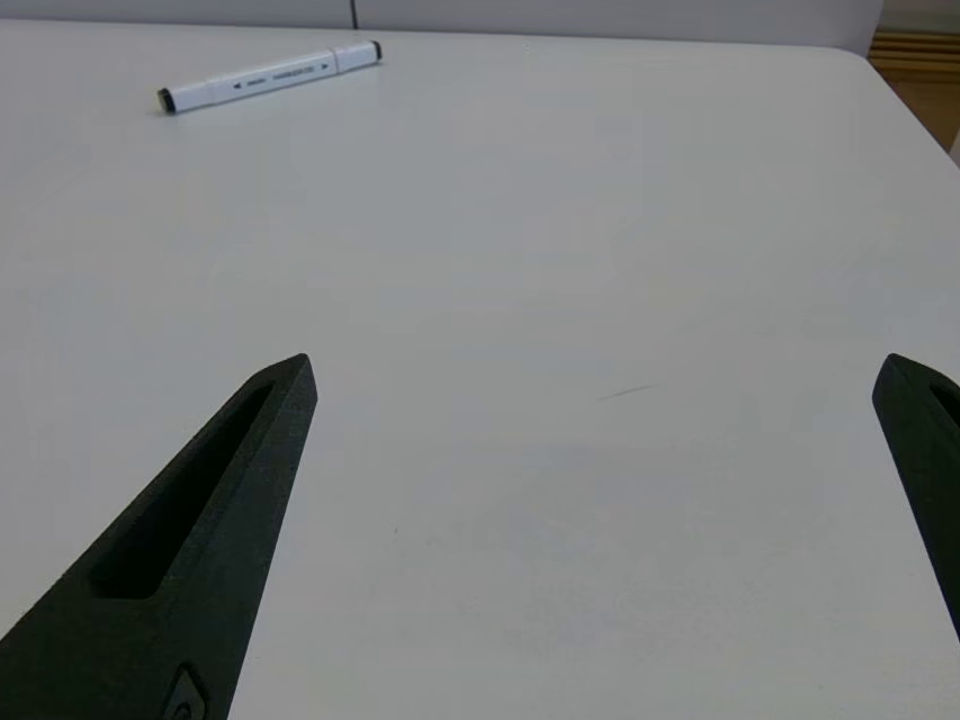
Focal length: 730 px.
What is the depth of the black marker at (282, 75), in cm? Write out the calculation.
Actual size ≈ 16.7 cm
Edges: (162, 104), (379, 52)
Size in pixels = √((379 − 162)² + (104 − 52)²) = 223 px
Distance = focal length × actual size / size in pixels = 730 × 16.7 / 223 = 54.7 cm
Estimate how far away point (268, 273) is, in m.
0.367
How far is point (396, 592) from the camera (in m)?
0.242
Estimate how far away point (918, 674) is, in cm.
22.9
